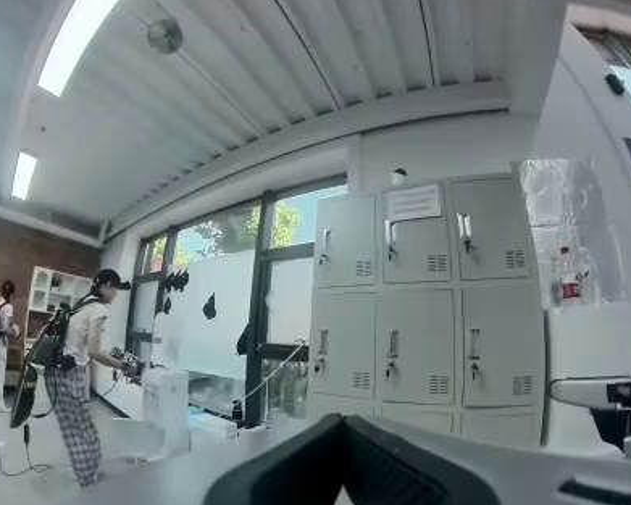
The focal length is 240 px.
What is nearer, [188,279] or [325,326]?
[325,326]

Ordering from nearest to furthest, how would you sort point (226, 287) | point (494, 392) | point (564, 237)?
1. point (494, 392)
2. point (564, 237)
3. point (226, 287)

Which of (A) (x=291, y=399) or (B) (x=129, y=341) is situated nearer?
(A) (x=291, y=399)

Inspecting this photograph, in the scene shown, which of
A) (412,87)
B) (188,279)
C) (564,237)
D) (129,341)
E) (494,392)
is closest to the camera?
(494,392)

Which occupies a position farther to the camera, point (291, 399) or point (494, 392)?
point (291, 399)

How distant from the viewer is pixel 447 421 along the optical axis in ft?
2.098

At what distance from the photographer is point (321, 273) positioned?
1075 millimetres

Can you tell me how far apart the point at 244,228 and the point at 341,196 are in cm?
165.5

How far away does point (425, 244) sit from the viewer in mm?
901

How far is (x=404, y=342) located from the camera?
31.99 inches

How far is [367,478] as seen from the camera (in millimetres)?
69

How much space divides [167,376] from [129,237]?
2.884m

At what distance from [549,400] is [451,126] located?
1.739 metres

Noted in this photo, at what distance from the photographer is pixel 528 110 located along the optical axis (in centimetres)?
123.1

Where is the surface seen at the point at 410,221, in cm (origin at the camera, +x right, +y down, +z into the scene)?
(38.6, -13.4, 96.1)

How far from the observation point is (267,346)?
1.937 m

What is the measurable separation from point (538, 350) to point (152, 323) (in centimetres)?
385.3

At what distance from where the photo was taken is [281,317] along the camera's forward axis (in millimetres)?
2006

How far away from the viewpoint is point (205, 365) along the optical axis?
2.250 meters

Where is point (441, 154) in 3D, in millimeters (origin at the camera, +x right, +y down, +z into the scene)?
(824, -689, 1500)

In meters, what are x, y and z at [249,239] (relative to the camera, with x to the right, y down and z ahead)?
(-0.670, -0.138, 2.480)

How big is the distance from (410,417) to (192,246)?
3019mm

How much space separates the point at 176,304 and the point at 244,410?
1.626 m
